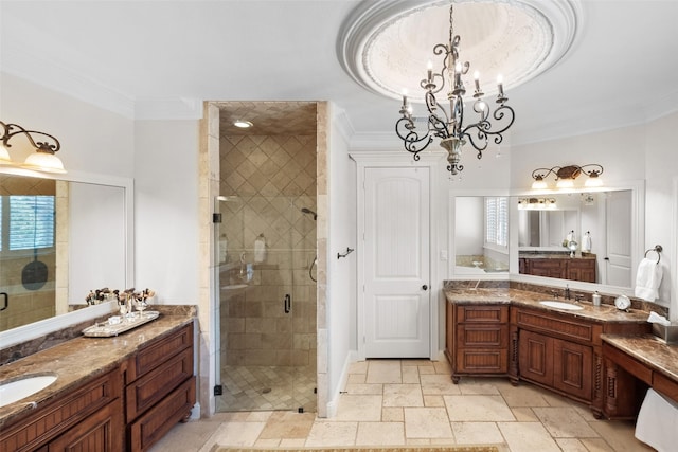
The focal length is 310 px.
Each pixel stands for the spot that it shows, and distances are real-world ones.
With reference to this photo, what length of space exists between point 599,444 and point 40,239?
408 centimetres

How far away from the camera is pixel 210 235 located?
8.26 feet

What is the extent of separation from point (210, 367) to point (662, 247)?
3.81m

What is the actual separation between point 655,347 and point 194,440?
133 inches

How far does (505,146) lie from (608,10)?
2.07 metres

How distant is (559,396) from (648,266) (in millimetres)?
1345

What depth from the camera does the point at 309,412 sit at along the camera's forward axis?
2.58 meters

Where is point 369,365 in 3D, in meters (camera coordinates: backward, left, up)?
(-3.45, -0.34, -1.57)

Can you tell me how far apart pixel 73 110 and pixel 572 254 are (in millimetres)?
4414

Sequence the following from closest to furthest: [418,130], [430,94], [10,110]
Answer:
[430,94], [10,110], [418,130]

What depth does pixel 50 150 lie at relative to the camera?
74.7 inches

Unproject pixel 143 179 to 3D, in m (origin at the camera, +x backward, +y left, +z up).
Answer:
(-2.54, 1.62, 0.39)

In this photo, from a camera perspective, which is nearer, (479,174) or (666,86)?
(666,86)

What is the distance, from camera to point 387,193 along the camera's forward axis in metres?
3.56

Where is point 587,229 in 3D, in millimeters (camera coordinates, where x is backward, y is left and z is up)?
(-2992, -2427, -31)

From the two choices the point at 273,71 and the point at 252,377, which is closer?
the point at 273,71

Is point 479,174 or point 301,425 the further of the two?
point 479,174

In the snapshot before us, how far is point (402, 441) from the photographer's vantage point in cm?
223

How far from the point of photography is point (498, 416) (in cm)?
250

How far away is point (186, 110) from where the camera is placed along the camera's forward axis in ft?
8.14

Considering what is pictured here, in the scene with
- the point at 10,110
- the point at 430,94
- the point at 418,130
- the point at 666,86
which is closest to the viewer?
the point at 430,94

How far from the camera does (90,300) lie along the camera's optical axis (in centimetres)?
225

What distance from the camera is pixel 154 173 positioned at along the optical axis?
8.34 feet
